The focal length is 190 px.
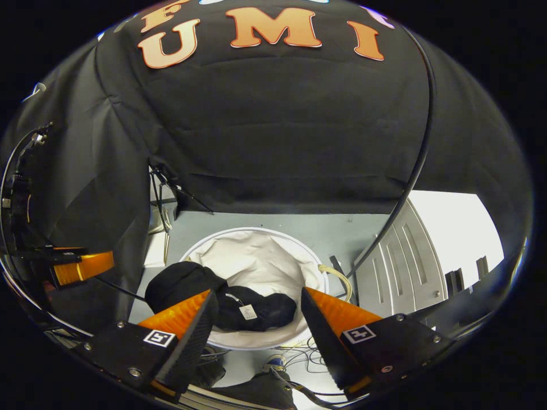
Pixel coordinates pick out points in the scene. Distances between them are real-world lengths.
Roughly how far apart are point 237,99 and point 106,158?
2.428 ft

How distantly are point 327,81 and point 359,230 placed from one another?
0.861 meters

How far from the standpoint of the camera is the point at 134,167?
28.83 inches

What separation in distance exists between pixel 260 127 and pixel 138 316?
4.639 feet

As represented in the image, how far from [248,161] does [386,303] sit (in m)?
0.878

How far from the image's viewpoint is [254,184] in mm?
922

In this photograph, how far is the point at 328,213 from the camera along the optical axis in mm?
1038

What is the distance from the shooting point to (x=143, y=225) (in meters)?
0.923

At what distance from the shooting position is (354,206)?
0.973 m

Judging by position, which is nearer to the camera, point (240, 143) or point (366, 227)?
point (240, 143)

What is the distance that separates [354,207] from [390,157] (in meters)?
0.384

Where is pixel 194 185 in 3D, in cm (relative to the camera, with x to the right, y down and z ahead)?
(-43.1, -12.1, 92.8)

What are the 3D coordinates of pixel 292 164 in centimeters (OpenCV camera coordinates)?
(9.0, -21.2, 82.1)

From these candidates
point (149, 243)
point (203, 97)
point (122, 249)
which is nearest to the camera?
point (203, 97)

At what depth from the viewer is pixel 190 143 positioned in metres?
0.762

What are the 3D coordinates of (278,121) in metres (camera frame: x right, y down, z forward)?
(0.028, -0.390, 0.685)

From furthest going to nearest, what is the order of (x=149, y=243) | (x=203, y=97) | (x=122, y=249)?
(x=149, y=243) > (x=122, y=249) > (x=203, y=97)

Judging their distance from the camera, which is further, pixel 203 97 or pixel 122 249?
pixel 122 249

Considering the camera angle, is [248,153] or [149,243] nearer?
[248,153]

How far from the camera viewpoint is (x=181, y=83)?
1.806 ft

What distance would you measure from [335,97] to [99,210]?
127.6 cm

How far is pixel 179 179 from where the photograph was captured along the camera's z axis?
0.883 m

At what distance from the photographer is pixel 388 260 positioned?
0.514 metres
